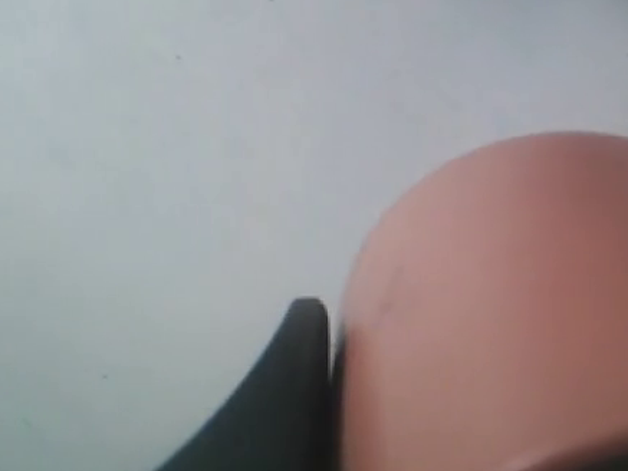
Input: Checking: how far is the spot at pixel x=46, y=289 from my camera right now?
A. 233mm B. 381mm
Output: A.
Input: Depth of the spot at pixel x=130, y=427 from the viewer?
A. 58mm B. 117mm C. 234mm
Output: C.
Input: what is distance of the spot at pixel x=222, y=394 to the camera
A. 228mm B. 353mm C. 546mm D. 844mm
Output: A.
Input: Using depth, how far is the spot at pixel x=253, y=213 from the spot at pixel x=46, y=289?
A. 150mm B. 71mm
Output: B.
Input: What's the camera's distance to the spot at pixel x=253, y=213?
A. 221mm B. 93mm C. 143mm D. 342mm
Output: A.
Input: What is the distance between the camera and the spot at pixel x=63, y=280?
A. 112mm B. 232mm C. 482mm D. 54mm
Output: B.
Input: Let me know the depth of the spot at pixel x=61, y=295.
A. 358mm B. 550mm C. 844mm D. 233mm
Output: D.
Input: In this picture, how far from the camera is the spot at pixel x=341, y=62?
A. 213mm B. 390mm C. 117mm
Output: A.
